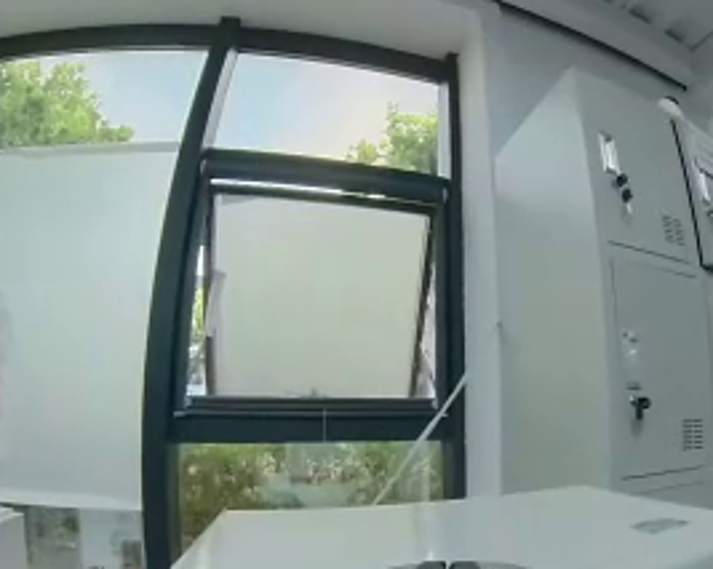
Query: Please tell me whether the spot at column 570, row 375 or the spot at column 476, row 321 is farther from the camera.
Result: the spot at column 476, row 321
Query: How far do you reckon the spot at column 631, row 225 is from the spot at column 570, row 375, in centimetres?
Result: around 33.2 centimetres
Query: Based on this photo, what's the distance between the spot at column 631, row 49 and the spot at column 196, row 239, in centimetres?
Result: around 199.8 centimetres
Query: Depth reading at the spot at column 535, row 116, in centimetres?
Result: around 96.7 centimetres
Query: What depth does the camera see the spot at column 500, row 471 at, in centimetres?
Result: around 91.5 centimetres
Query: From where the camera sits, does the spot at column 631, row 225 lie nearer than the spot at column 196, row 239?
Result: yes
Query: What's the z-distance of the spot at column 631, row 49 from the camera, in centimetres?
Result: around 153.3 centimetres
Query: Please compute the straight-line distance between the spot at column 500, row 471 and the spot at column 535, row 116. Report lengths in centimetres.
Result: around 93.6 centimetres
